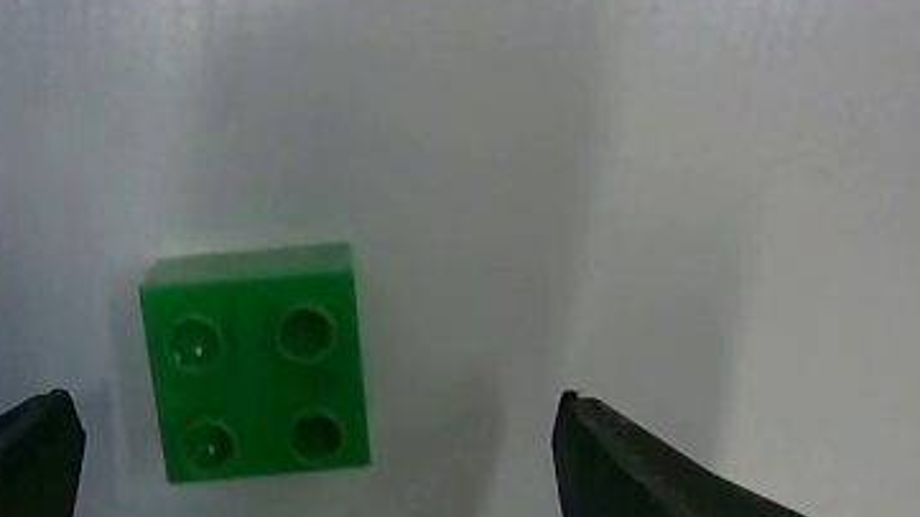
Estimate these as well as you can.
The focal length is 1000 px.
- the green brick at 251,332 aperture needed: 3.0cm
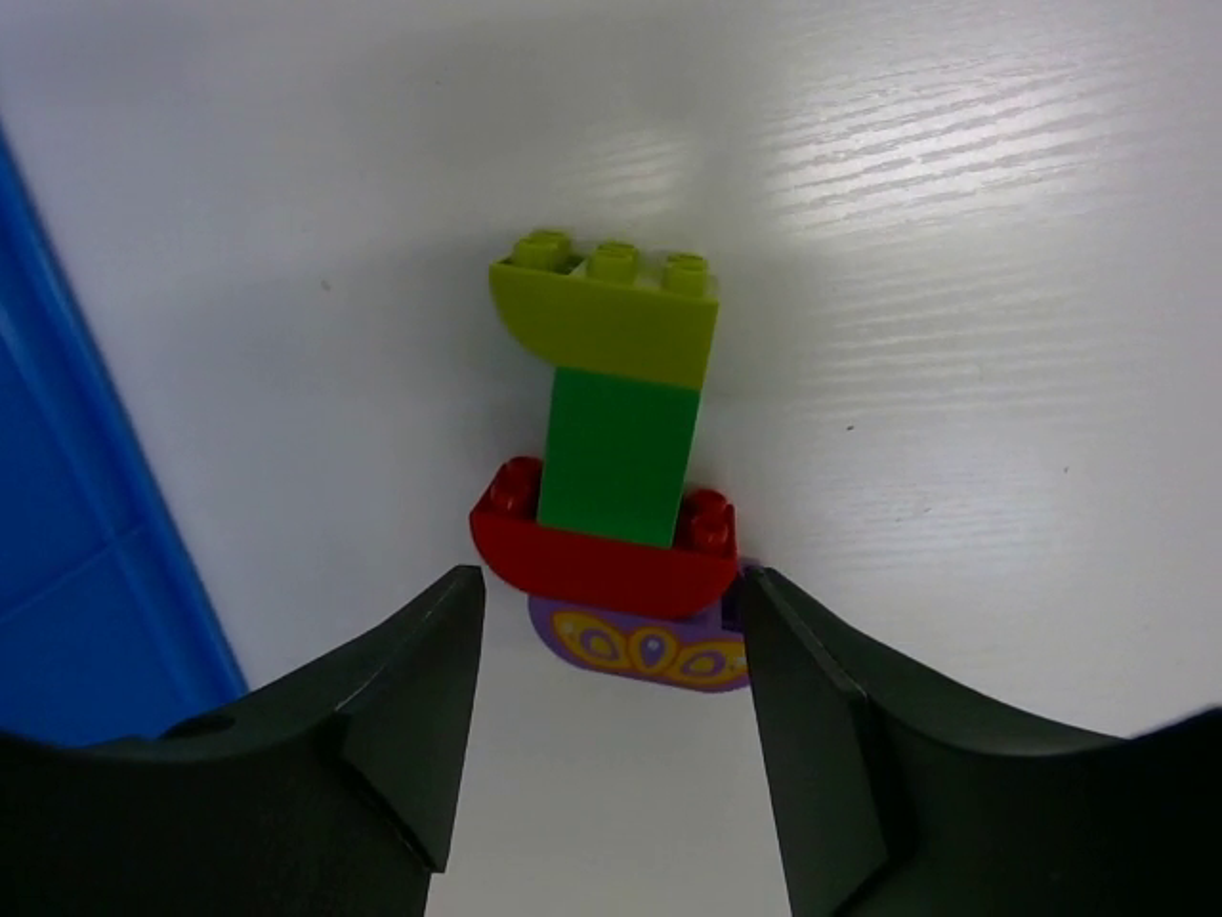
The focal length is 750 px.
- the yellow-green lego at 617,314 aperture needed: 2.9cm
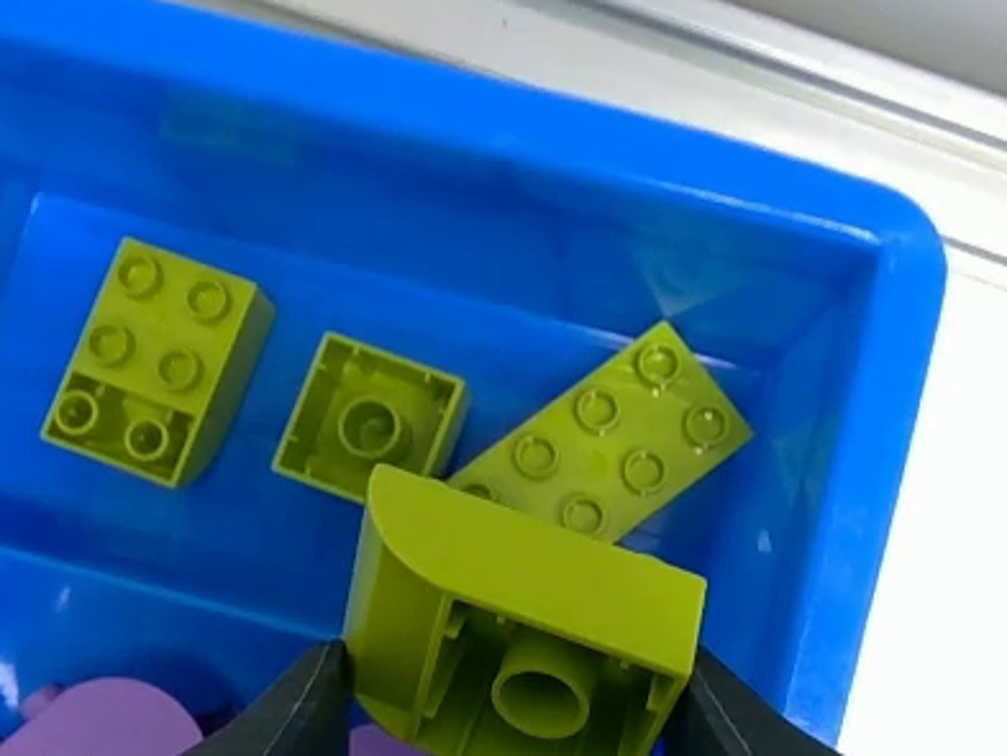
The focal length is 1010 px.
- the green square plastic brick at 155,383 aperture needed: 3.4cm
